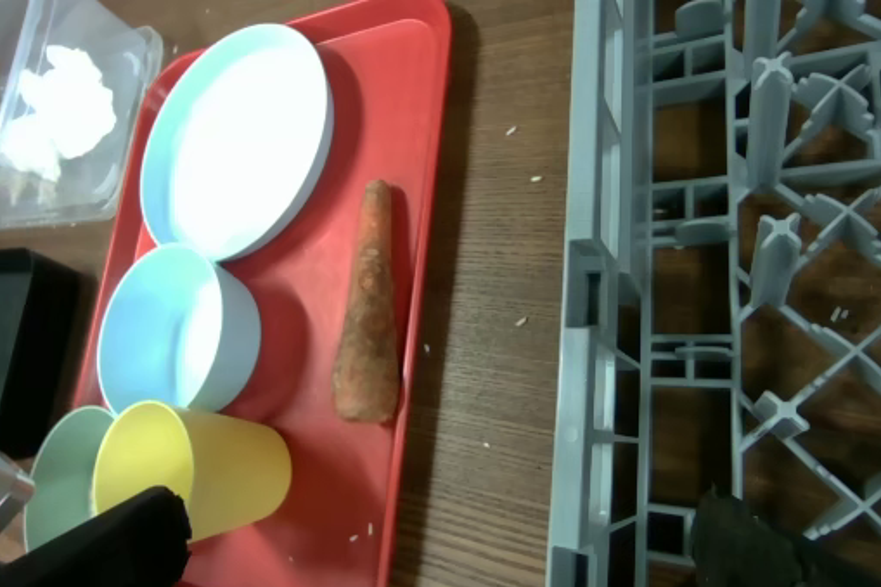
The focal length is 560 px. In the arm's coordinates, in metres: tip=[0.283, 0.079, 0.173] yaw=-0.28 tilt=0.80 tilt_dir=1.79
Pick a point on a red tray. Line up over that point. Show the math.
Red tray: pixel (286, 570)
Where the gripper would land: (559, 491)
Error right in the image ≈ -0.188 m
Error up in the image ≈ -0.056 m
Image right, in the arm's axes = (cos(yaw), sin(yaw)) = (cos(-0.28), sin(-0.28)) = (0.961, -0.276)
Image up, in the arm's axes = (-sin(yaw), cos(yaw)) = (0.276, 0.961)
Move = error right · image right + error up · image up = -0.188 · (0.961, -0.276) + (-0.056) · (0.276, 0.961) = (-0.196, -0.002) m
Goal = tip + move = (0.283, 0.079) + (-0.196, -0.002) = (0.087, 0.077) m
Length of the move = √((-0.196)² + (-0.002)²) = 0.196 m
Lined up to begin with (within 0.02 m)? 0.196 ≥ 0.02, so no
